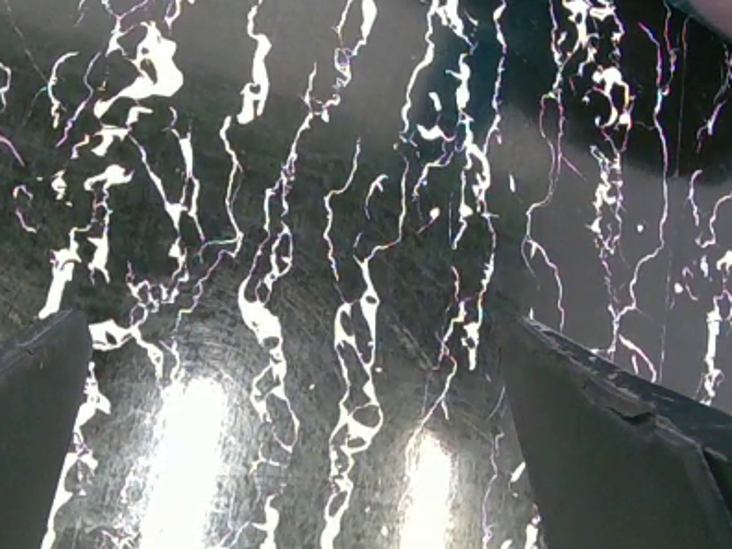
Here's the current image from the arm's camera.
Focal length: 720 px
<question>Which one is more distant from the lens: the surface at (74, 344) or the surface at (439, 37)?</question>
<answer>surface at (439, 37)</answer>
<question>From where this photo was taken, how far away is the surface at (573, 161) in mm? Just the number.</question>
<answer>469</answer>
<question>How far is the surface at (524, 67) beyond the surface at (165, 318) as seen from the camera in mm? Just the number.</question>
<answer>113</answer>
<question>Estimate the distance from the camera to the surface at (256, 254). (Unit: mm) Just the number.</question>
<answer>370</answer>
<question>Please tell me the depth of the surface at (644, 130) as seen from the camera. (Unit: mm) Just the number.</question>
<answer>498</answer>
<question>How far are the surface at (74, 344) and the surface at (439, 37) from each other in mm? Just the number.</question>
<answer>352</answer>
